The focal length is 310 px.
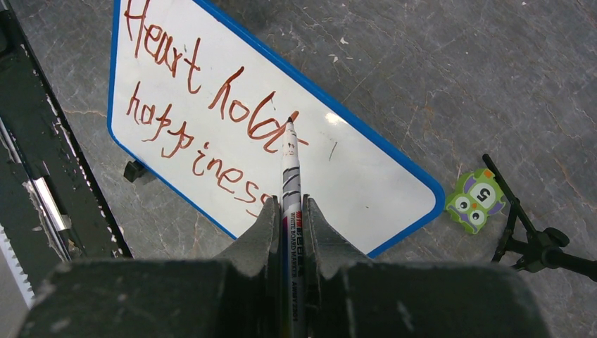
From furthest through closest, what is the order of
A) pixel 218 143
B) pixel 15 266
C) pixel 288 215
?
1. pixel 15 266
2. pixel 218 143
3. pixel 288 215

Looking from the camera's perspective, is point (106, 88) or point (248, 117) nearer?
point (248, 117)

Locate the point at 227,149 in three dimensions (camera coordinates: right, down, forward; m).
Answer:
(-0.063, -0.019, 0.277)

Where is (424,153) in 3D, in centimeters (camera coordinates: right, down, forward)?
(15.6, -2.1, 37.3)

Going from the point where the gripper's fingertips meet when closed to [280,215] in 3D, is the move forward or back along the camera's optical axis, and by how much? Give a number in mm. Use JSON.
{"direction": "back", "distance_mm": 35}

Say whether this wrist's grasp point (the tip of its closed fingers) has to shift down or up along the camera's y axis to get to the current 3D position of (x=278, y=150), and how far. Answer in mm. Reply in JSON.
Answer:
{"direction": "up", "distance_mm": 33}

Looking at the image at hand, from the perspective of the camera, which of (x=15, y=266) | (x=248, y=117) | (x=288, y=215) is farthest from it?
(x=15, y=266)

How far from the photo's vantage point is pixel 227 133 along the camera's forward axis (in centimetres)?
26.6

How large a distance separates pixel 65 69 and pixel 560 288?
666mm

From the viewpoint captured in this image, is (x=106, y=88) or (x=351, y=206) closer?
(x=351, y=206)

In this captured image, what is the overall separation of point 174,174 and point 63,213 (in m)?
0.16

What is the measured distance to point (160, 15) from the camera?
9.06 inches

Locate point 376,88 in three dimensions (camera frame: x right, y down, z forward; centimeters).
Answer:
(9.8, -10.1, 37.5)

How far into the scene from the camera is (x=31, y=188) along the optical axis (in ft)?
1.20

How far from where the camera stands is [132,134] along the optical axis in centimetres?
32.6

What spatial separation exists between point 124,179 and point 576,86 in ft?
1.87

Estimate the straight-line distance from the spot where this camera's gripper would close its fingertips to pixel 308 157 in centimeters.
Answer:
9.6

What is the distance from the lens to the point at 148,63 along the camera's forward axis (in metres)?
0.26

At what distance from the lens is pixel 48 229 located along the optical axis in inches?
14.30

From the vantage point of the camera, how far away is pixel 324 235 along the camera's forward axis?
0.09 meters

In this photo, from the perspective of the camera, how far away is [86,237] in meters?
0.37

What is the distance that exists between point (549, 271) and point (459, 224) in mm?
125

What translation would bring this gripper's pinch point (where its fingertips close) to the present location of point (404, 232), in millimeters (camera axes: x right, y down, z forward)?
(86, 33, 90)

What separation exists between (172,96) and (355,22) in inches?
9.55

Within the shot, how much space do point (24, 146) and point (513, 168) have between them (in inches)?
23.70

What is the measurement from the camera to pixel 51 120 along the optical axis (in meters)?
0.37

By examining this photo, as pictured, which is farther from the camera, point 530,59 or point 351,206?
point 530,59
